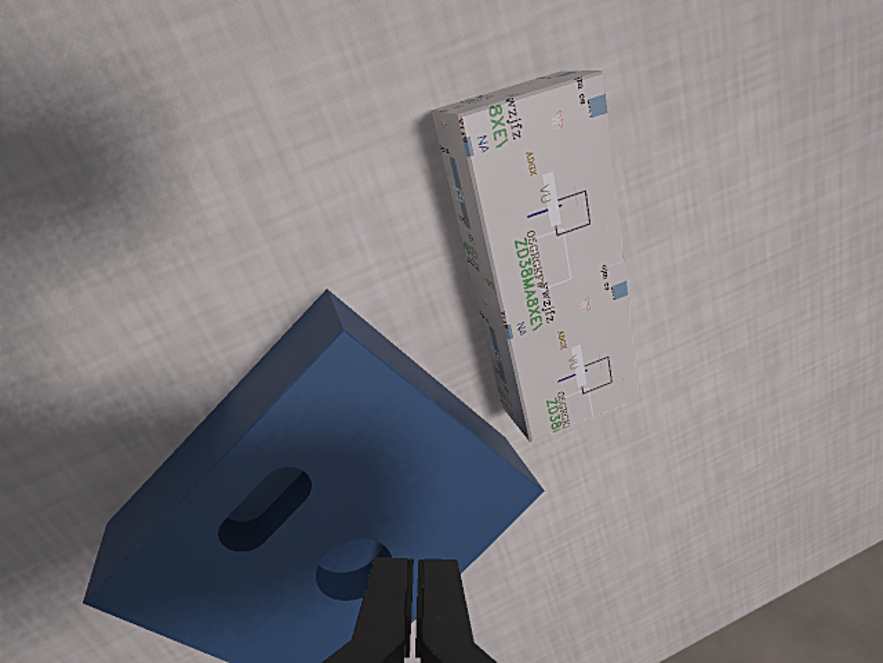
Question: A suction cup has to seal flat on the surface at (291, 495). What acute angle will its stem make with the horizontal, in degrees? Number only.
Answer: 1

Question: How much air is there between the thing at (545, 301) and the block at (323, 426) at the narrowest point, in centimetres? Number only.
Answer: 0.8

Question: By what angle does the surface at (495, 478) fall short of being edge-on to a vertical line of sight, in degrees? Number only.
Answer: 90

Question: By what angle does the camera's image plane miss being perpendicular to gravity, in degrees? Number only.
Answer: 28

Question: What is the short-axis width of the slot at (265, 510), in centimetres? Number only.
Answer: 1.4

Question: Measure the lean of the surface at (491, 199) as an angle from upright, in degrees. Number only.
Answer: 90

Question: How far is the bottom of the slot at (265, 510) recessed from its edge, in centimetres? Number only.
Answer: 1.3

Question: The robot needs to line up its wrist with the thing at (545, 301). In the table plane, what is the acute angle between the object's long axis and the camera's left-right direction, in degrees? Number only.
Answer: 76

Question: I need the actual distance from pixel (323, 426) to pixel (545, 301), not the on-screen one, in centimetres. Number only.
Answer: 7.2

